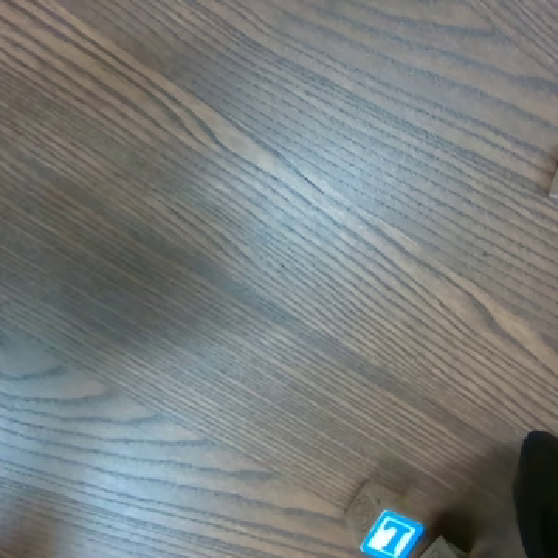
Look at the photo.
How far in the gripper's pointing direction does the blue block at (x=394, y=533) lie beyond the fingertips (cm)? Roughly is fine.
roughly 13 centimeters
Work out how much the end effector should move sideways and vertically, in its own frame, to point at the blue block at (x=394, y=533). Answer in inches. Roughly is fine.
right by 3 inches, down by 8 inches
